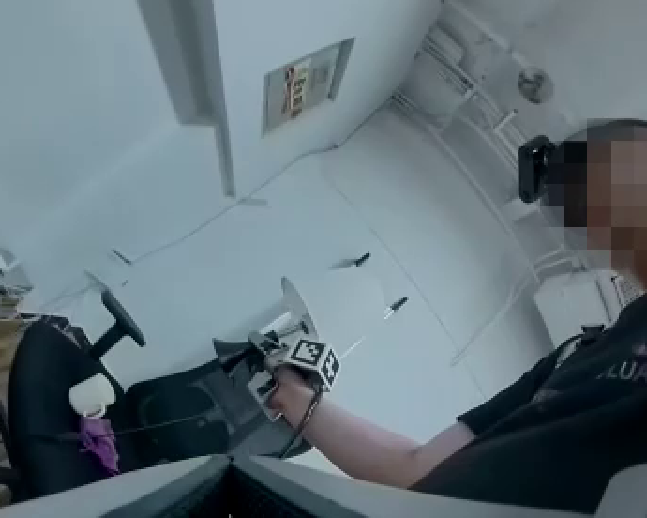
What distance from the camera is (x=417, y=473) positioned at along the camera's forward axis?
1.103 feet

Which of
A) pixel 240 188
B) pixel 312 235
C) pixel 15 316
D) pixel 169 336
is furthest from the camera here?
pixel 312 235

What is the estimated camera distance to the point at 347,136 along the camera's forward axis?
2.23 metres

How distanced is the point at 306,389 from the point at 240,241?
141.0 cm

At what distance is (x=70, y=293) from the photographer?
1.15 metres

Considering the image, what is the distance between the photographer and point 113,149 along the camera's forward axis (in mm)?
900

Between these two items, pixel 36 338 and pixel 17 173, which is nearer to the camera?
pixel 36 338

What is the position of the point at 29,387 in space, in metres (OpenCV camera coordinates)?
(-0.563, 0.236, 0.317)

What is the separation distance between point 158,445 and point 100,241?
1051mm

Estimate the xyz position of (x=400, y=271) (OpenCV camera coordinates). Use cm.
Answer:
(52.2, 7.5, 203.0)

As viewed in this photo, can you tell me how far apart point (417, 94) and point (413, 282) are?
1.39m

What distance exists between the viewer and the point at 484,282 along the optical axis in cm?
221.7

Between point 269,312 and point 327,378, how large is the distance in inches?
48.88

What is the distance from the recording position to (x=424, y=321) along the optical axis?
197.8cm

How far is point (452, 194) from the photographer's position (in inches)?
91.74

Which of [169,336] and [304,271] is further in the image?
[304,271]

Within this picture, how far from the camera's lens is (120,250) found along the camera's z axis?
4.325 feet

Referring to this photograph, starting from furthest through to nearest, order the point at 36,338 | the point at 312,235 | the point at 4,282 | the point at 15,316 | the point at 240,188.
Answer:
the point at 312,235 → the point at 240,188 → the point at 15,316 → the point at 4,282 → the point at 36,338

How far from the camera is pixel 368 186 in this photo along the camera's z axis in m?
2.15

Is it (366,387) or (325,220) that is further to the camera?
(325,220)

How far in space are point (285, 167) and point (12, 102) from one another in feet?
5.28

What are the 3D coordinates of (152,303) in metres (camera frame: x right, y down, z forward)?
(-0.988, 0.236, 1.450)

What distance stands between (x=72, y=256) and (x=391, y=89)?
2.37 meters
